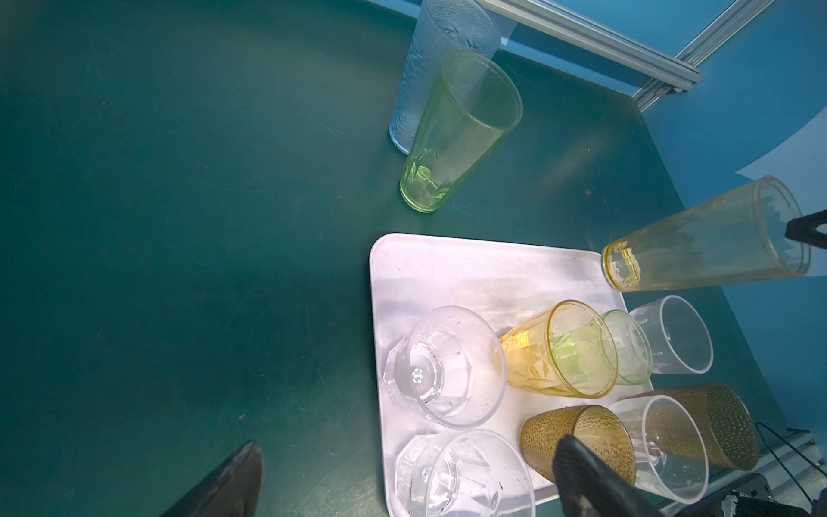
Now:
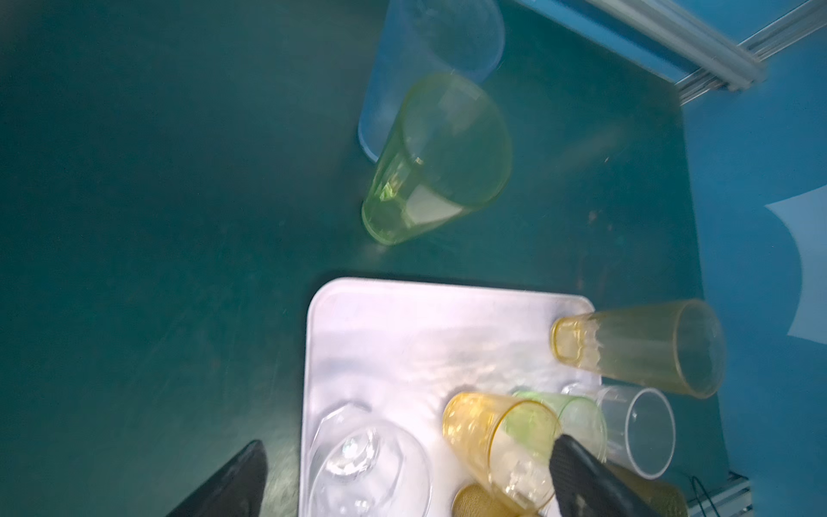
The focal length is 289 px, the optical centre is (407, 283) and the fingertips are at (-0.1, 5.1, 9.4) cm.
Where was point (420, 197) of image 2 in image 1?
[457, 149]
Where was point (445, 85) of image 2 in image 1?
[467, 57]
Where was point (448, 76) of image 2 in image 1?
[468, 51]
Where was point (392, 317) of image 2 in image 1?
[436, 268]
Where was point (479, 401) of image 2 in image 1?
[523, 338]
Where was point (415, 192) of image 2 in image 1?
[450, 145]
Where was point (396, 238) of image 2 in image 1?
[434, 206]
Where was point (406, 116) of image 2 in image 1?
[444, 74]
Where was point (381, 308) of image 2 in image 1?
[426, 260]
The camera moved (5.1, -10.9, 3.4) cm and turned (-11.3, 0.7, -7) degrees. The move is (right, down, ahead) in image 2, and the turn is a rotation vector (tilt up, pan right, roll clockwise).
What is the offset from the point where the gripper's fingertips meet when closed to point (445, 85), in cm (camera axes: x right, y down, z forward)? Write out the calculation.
Match in image 1: (467, 57)
Lens distortion: small, but non-square pixels can throw off triangulation
Depth ~ 18.3 cm
Right of the camera ~ 2.4 cm
Down from the camera ~ -11.7 cm
Offset = (right, down, depth) - fingertips = (2.4, -11.7, 18.3) - (-0.1, 5.1, 9.4) = (2.5, -16.8, 8.9) cm
Is that point where the fingertips would close? no
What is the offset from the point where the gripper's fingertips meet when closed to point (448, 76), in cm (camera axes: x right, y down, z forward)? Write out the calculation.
Match in image 1: (468, 51)
Lens distortion: small, but non-square pixels can throw off triangulation
Depth ~ 18.2 cm
Right of the camera ~ 2.6 cm
Down from the camera ~ -12.2 cm
Offset = (right, down, depth) - fingertips = (2.6, -12.2, 18.2) - (-0.1, 5.1, 9.4) = (2.7, -17.3, 8.8) cm
Is that point where the fingertips would close? no
